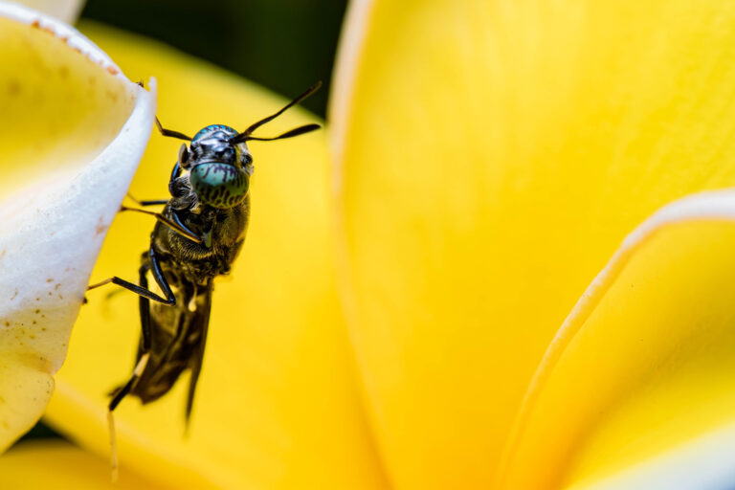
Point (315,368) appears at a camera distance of 8 cm.
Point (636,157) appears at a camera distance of 7 cm.
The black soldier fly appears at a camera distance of 7 cm.
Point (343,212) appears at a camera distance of 7 cm.
